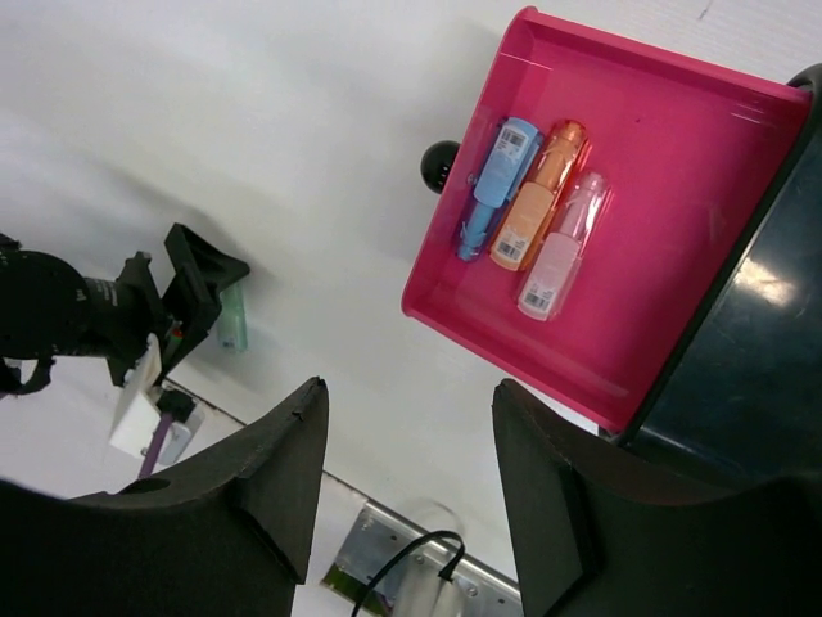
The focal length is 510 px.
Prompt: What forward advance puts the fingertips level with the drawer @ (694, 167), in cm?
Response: Around 13.5 centimeters to go.

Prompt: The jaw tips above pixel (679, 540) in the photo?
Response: Yes.

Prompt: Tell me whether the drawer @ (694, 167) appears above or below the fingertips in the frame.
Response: The drawer @ (694, 167) appears above the fingertips in the frame.

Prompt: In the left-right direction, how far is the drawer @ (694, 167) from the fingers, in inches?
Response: Close to 5.5 inches right.

